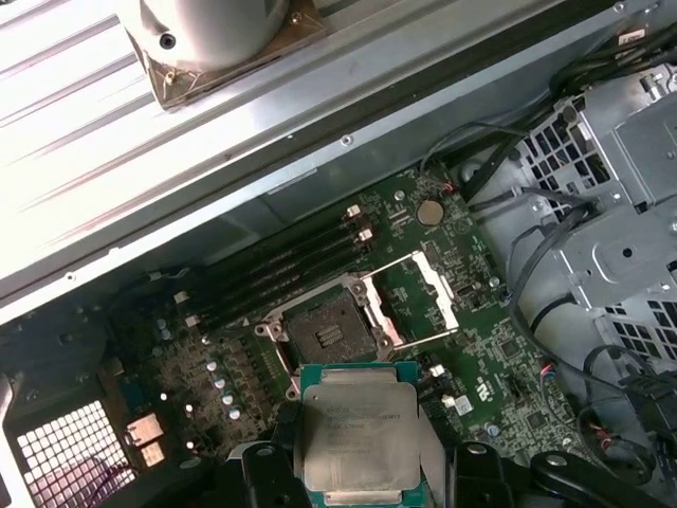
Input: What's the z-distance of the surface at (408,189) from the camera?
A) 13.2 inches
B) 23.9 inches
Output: A
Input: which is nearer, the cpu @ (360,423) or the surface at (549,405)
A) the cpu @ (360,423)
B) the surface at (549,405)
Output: A
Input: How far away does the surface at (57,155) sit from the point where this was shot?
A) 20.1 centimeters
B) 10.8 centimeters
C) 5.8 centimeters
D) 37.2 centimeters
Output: D
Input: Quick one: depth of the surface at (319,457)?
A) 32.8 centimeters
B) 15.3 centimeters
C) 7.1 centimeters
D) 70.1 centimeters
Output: B
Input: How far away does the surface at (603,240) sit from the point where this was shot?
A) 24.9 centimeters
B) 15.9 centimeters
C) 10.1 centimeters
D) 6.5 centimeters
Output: A
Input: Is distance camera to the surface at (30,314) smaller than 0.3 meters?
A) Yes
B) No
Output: A
